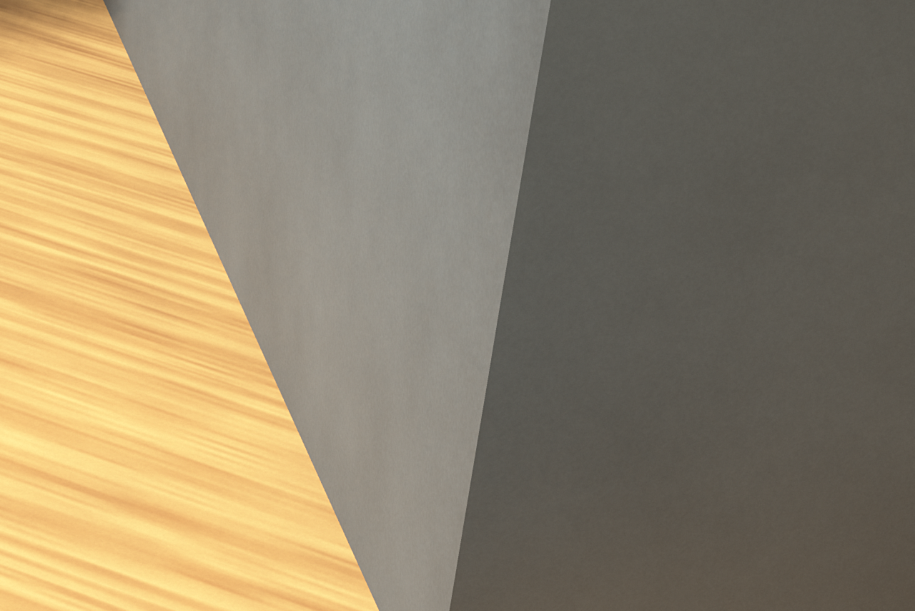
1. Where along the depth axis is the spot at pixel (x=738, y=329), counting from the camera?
Around 38.0 centimetres.
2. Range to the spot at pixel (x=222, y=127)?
Roughly 54.7 centimetres from the viewpoint.
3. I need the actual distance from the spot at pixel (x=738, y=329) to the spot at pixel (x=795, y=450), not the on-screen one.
Around 3.2 centimetres, point to point.
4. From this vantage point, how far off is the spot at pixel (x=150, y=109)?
63.0 centimetres or so.
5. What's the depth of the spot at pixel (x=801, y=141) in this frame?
Around 36.4 centimetres.
